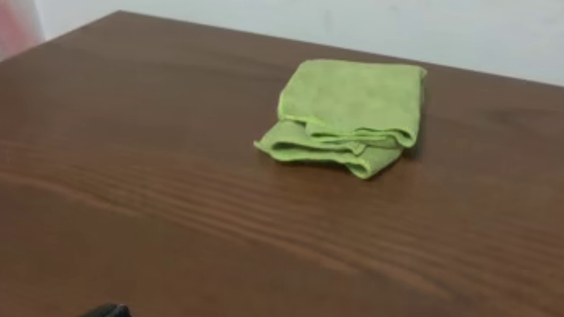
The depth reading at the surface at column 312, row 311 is 313 mm.
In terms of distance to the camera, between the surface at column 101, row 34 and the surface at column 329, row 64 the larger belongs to the surface at column 101, row 34.
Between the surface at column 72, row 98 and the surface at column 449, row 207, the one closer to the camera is the surface at column 449, row 207.
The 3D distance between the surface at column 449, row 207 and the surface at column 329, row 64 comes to 192 mm.
